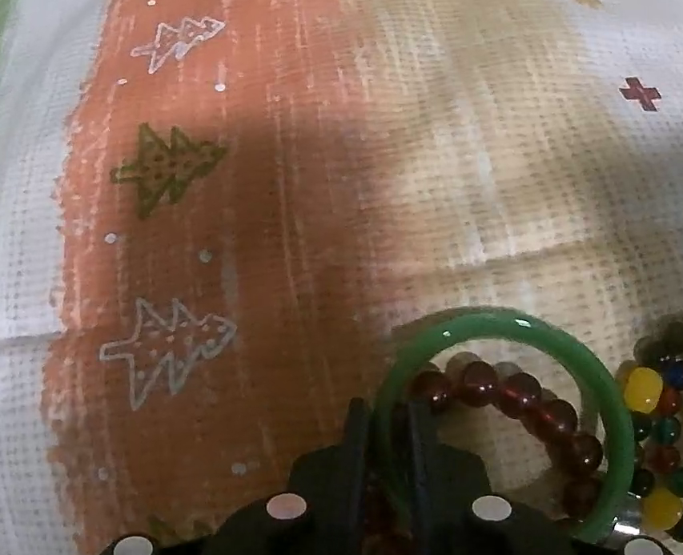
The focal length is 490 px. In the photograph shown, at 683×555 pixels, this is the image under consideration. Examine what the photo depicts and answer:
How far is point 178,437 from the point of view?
126mm

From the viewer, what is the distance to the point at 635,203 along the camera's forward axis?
0.488ft

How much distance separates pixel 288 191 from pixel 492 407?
0.298 feet

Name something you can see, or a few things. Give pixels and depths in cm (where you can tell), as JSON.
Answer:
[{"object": "green bangle", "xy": [614, 431]}, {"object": "striped cloth", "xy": [458, 86], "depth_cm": 17.0}, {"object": "red bead bracelet", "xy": [527, 398]}]

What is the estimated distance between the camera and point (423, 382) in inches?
5.12

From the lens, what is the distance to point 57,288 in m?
0.145

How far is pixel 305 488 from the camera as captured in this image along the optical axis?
0.286 ft

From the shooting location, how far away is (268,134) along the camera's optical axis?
16.5 cm

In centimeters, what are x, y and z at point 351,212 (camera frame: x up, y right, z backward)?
(2.0, 0.3, -15.3)

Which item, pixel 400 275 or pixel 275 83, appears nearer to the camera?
pixel 400 275

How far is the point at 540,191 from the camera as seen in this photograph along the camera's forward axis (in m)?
0.153

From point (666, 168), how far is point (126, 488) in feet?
0.692

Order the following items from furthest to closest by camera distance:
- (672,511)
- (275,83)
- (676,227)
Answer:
(275,83) → (676,227) → (672,511)

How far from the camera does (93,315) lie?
0.462ft

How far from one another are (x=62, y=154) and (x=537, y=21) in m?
0.205

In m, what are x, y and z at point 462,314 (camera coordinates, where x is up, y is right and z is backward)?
(-0.010, 0.034, -0.136)

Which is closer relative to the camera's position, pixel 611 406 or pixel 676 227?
pixel 611 406

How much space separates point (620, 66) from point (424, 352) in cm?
15.3
